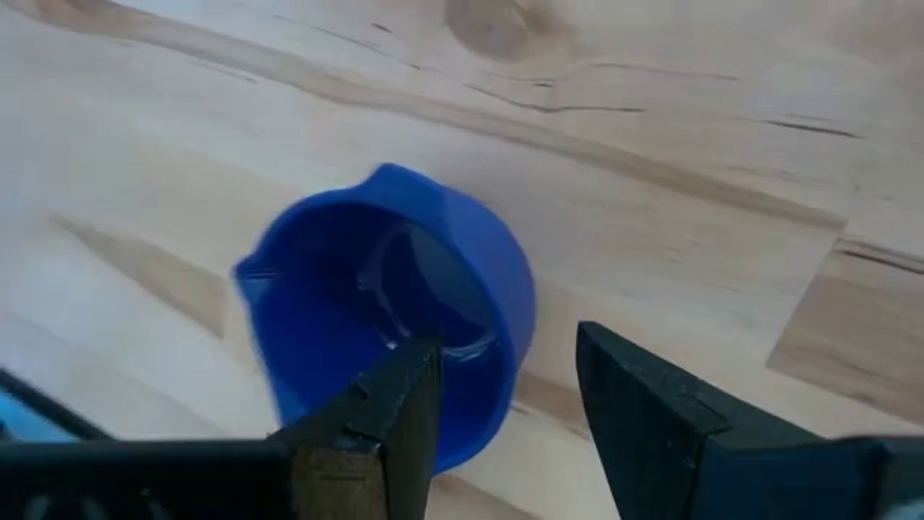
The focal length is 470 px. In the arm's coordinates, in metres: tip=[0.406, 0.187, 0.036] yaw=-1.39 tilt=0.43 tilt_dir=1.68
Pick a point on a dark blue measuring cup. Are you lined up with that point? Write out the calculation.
Dark blue measuring cup: at (386, 262)
Where the gripper would land: (515, 340)
Error right in the image ≈ -0.056 m
Error up in the image ≈ 0.002 m
Image right, in the arm's axes = (cos(yaw), sin(yaw)) = (cos(-1.39), sin(-1.39)) = (0.180, -0.984)
Image up, in the arm's axes = (-sin(yaw), cos(yaw)) = (0.984, 0.180)
Move = error right * image right + error up * image up = -0.056 * (0.180, -0.984) + 0.002 * (0.984, 0.180) = (-0.008, 0.055) m
Target = tip + move = (0.406, 0.187) + (-0.008, 0.055) = (0.398, 0.242) m
Distance to move = sqrt((-0.008)^2 + 0.055^2) = 0.056 m
Lined up (within 0.02 m)? 0.056 >= 0.02, so no
